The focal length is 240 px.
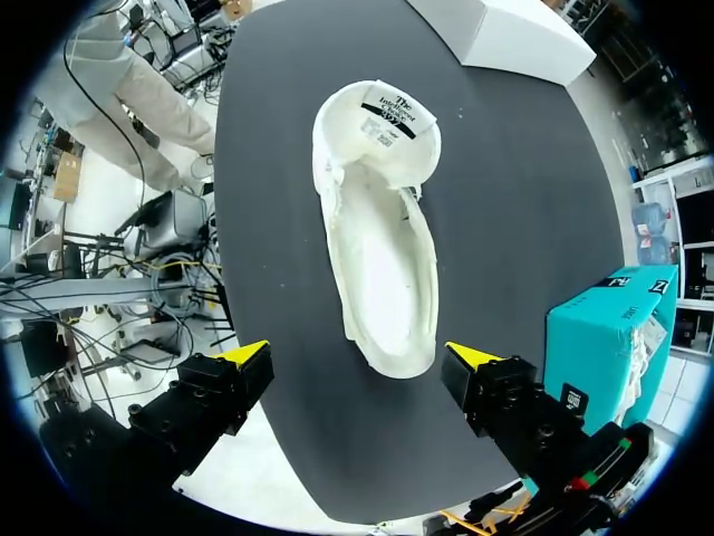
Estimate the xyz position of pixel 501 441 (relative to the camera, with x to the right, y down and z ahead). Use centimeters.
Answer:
(4.5, 5.6, 4.8)

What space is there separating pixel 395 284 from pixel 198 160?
1.430 m

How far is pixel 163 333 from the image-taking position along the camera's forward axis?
2.286 feet

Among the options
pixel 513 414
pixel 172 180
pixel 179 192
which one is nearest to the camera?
pixel 513 414

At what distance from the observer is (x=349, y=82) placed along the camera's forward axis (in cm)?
26.3

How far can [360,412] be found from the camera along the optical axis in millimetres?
254

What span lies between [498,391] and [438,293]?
0.195 meters

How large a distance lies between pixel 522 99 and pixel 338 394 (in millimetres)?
533

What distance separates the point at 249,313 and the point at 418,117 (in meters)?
0.264

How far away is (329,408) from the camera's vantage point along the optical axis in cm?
25.5

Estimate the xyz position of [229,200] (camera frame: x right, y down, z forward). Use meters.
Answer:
(-0.167, -0.081, 0.265)

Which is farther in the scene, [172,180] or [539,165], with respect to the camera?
[172,180]

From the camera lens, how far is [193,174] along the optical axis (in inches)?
41.47

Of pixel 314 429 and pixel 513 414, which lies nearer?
pixel 513 414

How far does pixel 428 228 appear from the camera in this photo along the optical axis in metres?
0.254

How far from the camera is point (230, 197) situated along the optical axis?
0.868 ft

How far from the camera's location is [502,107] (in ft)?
0.840

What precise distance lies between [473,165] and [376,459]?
0.422 metres

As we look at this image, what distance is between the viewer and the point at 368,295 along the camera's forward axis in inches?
8.85

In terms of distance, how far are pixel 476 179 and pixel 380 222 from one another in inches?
5.62

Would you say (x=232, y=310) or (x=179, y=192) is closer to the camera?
(x=232, y=310)

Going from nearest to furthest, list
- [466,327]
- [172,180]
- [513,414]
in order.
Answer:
[513,414]
[466,327]
[172,180]

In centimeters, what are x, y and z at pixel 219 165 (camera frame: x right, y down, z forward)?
(-19.4, -13.6, 26.7)
